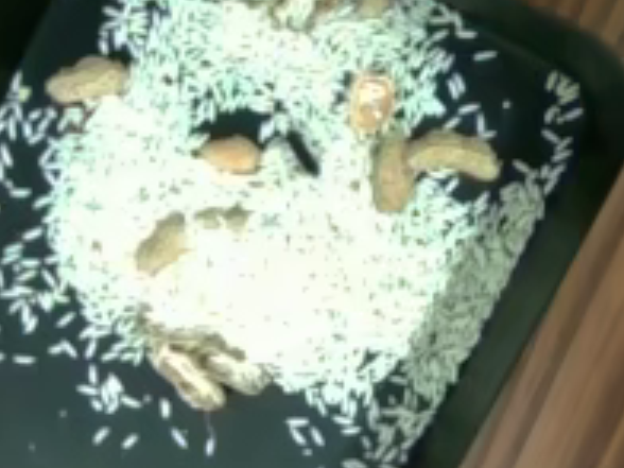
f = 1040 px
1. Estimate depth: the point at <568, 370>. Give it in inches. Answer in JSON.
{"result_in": 12.7}
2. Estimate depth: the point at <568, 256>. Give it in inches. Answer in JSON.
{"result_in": 12.0}
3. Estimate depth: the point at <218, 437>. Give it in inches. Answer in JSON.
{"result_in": 13.5}
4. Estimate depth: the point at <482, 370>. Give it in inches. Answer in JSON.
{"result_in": 12.6}
